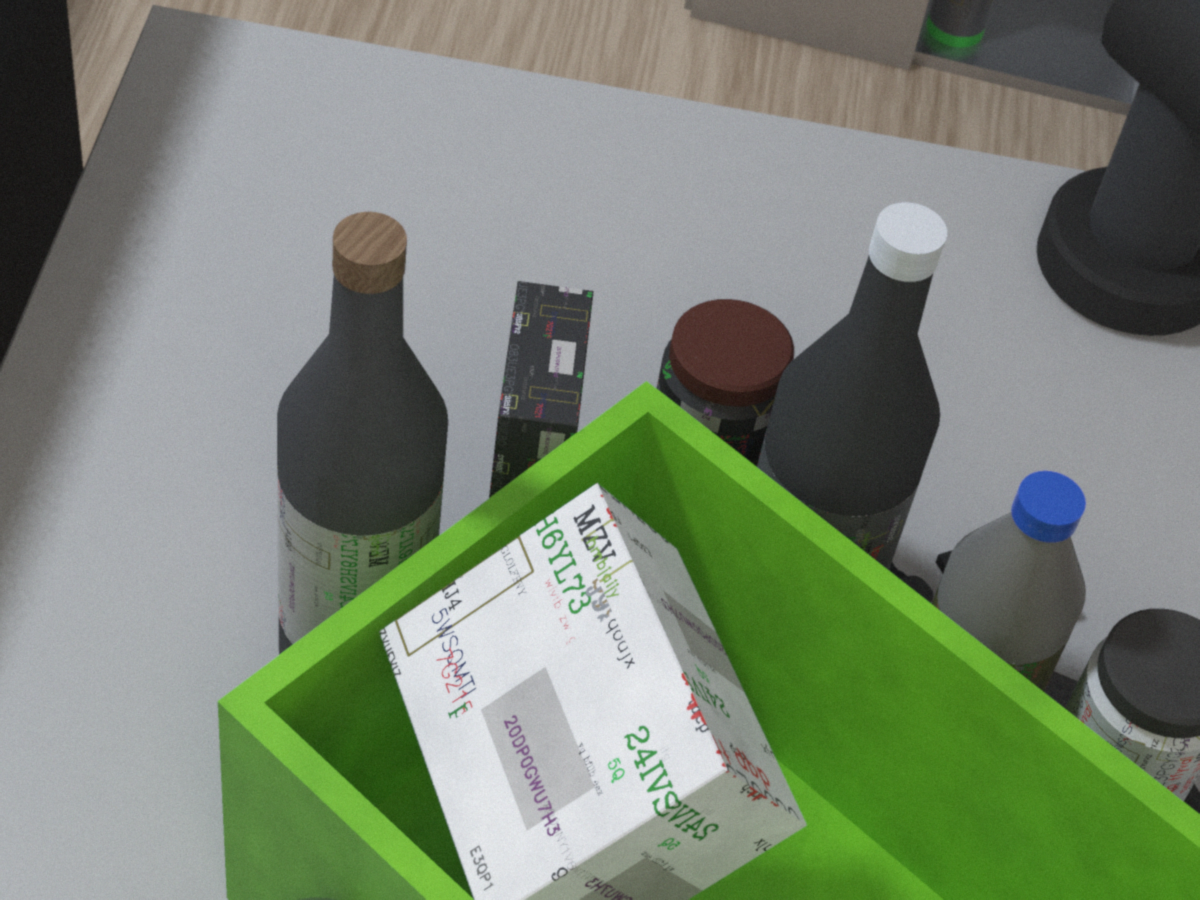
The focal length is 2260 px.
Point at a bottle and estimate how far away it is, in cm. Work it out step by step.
Location: (356, 439)
Endpoints: (277, 433), (447, 433)
Apparent size = 447 - 277 = 170 px
Actual size ≈ 7.4 cm
Distance = focal length * actual size / apparent size = 2260 * 7.4 / 170 = 98.4 cm
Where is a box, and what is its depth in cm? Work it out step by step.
Location: (587, 718)
Endpoints: (435, 789), (725, 652)
Apparent size = sqrt((725 - 435)^2 + (789 - 652)^2) = 321 px
Actual size ≈ 13.3 cm
Distance = focal length * actual size / apparent size = 2260 * 13.3 / 321 = 93.6 cm
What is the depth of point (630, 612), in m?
0.90
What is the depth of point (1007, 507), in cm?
125.4
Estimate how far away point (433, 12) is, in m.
2.52
